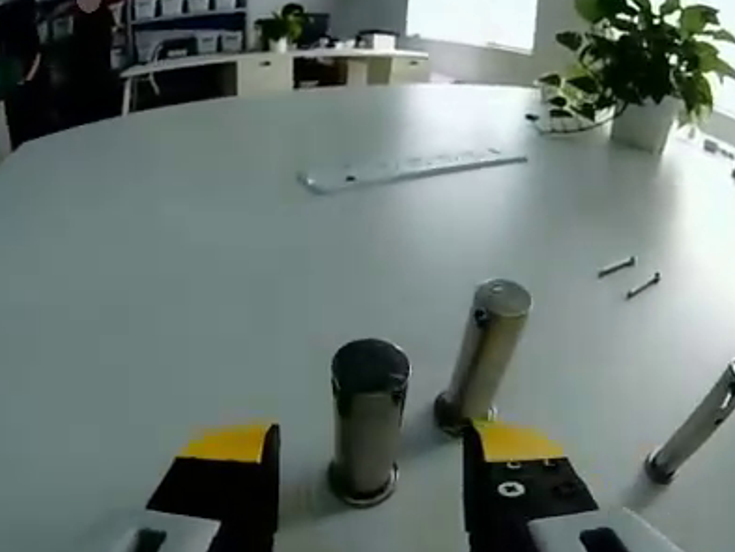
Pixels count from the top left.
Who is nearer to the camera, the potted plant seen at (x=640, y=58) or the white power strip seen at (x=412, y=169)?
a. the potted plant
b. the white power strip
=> b
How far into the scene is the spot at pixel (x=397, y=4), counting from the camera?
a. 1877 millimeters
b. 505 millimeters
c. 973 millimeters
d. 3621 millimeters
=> d
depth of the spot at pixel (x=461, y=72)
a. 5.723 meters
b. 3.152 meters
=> b
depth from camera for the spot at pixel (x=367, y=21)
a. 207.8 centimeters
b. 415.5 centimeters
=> b
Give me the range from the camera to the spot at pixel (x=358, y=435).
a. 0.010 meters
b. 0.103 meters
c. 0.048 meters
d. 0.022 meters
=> b
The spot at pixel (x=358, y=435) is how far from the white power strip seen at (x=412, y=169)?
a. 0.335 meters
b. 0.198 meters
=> a
